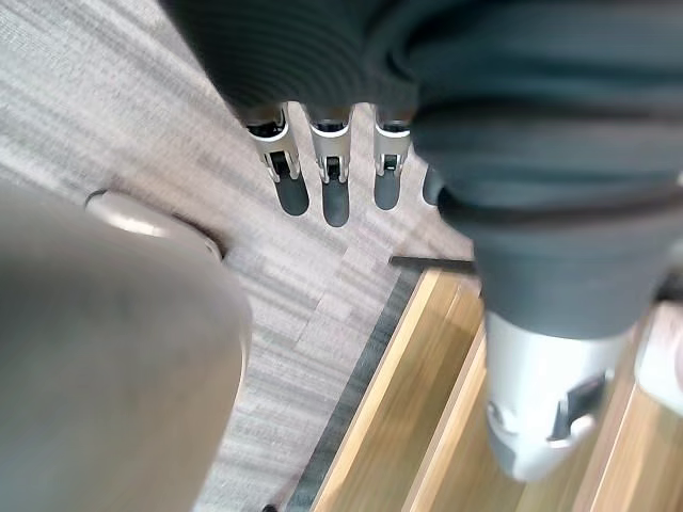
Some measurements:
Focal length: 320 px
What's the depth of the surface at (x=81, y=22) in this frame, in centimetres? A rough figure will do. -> 43
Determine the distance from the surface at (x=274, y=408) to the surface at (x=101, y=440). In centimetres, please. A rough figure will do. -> 52
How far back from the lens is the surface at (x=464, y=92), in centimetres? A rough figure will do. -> 5
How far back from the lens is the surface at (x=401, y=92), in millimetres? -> 66
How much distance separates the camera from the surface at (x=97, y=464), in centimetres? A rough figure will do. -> 11
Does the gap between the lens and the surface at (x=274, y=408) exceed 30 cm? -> yes
